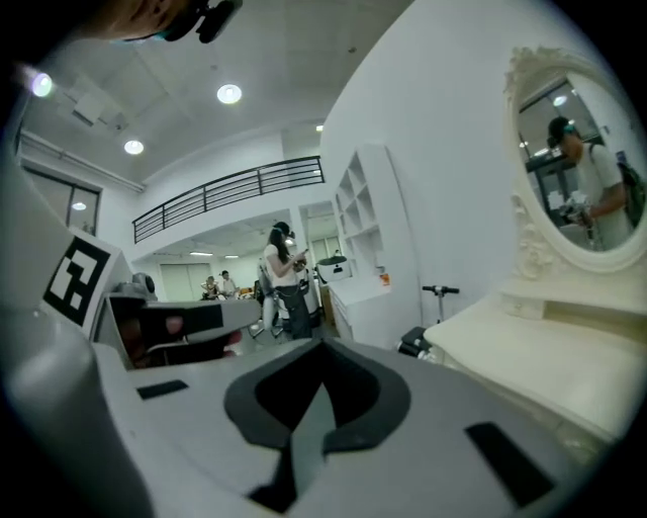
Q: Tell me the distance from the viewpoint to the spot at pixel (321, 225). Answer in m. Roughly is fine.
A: The depth is 4.92m.
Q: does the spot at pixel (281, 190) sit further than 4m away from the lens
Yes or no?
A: No
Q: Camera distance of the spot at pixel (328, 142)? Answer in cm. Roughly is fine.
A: I'd estimate 241cm.
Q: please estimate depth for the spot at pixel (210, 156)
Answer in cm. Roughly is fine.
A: Approximately 318cm.
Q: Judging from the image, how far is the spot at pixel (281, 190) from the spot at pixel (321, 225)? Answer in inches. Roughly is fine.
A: About 77in, straight-line.
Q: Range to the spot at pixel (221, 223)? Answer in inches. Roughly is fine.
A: 122in or so.
